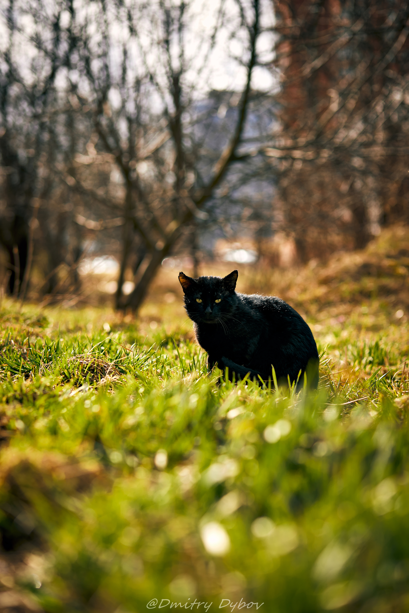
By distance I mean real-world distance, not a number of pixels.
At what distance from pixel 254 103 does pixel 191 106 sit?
1.41 m

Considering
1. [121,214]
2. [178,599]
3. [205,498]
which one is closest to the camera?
[178,599]

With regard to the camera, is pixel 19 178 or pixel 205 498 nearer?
pixel 205 498

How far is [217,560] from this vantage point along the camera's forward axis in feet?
3.67

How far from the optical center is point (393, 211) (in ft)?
34.6

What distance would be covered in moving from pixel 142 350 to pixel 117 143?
5.16 meters

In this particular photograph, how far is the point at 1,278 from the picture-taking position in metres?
11.6

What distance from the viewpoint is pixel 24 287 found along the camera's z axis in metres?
4.68

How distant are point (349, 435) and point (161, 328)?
3385mm

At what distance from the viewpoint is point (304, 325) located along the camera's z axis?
3088 millimetres

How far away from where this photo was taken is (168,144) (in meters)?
10.7

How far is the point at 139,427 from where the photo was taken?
1802mm

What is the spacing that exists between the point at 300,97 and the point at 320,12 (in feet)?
9.30

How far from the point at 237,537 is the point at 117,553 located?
414mm

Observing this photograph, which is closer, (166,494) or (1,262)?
(166,494)

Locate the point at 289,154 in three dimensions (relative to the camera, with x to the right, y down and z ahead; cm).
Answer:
(162, -288, 659)

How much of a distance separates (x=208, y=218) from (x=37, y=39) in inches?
184

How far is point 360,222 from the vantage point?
11727 millimetres

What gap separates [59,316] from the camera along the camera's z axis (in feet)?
18.4

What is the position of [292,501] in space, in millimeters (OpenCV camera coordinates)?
(334, 746, 1326)

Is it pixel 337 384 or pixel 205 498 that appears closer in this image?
pixel 205 498

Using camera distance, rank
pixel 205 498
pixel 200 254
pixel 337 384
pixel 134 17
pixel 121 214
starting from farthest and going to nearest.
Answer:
1. pixel 200 254
2. pixel 121 214
3. pixel 134 17
4. pixel 337 384
5. pixel 205 498

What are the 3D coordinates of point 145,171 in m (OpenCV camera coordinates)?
(-1.67, -3.80, 9.78)
